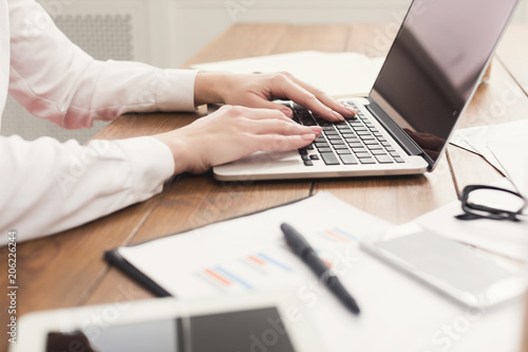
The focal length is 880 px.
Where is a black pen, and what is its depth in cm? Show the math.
Location: (318, 266)
Edge pixels: (281, 224), (358, 313)
Size in the image = sqrt((358 - 281)^2 + (313 - 224)^2) = 118 px
Physical size ≈ 10.3 cm
Distance from the camera = focal length * physical size / size in the image = 880 * 10.3 / 118 = 76.8 cm
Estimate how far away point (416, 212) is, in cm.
87.1
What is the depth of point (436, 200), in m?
0.900
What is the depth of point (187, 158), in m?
0.936
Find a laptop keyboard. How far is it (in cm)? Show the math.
Location: (344, 141)
Edge pixels: (294, 119), (402, 159)
Size in the image = sqrt((402 - 294)^2 + (159 - 119)^2) = 115 px
Physical size ≈ 13.2 cm
Distance from the camera = focal length * physical size / size in the image = 880 * 13.2 / 115 = 101.0 cm
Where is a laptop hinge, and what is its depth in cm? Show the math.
Location: (398, 133)
Edge pixels: (369, 104), (432, 167)
Size in the image = sqrt((432 - 369)^2 + (167 - 104)^2) = 89 px
Physical size ≈ 10.6 cm
Distance from the camera = focal length * physical size / size in the image = 880 * 10.6 / 89 = 104.8 cm
